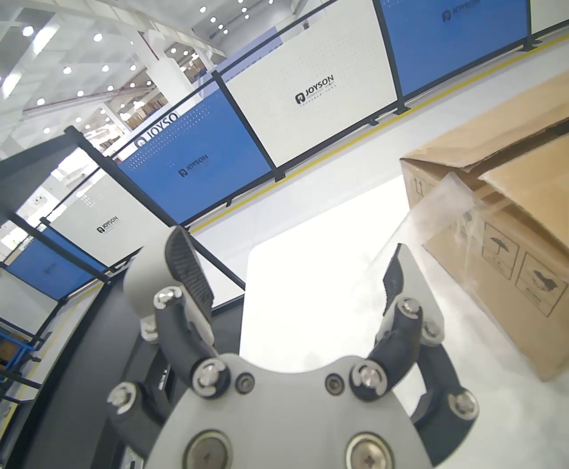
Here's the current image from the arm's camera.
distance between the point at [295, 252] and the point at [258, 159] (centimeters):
199.7
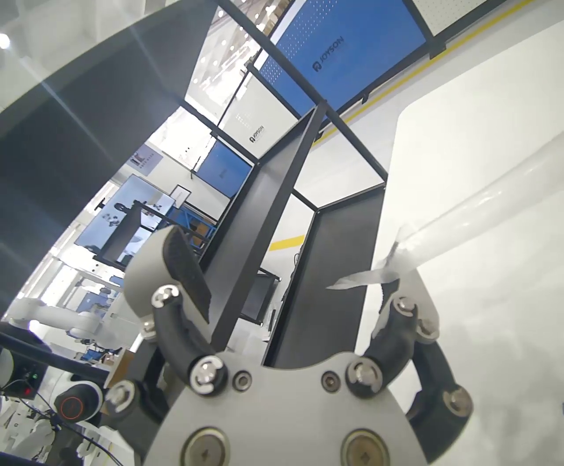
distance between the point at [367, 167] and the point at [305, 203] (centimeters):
81.9
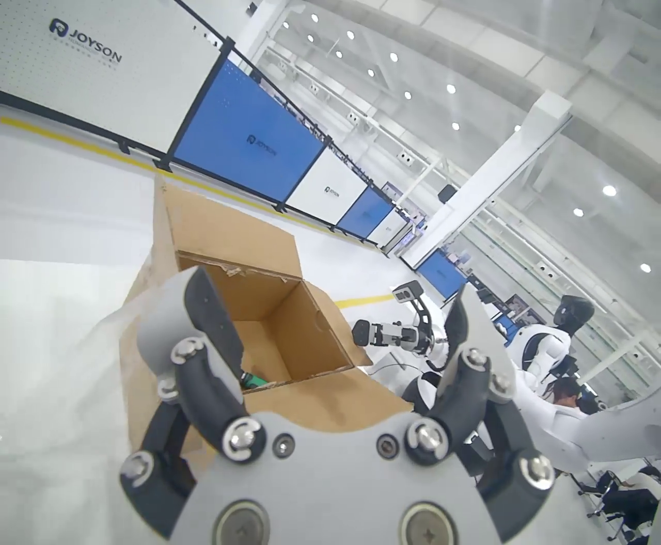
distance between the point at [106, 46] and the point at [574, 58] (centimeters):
763.4
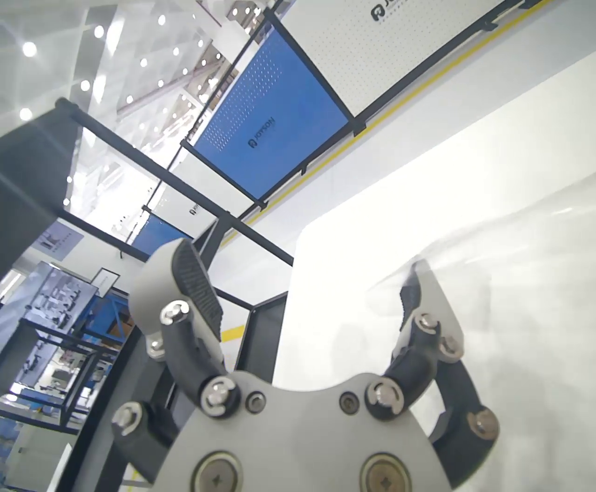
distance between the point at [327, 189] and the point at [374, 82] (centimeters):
93.4
